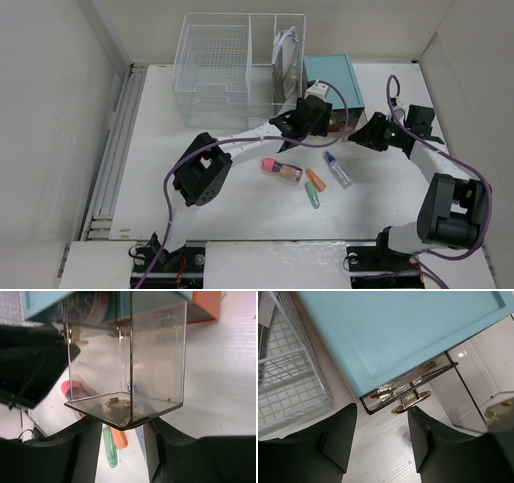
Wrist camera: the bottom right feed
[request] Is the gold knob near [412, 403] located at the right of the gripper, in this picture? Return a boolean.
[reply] true
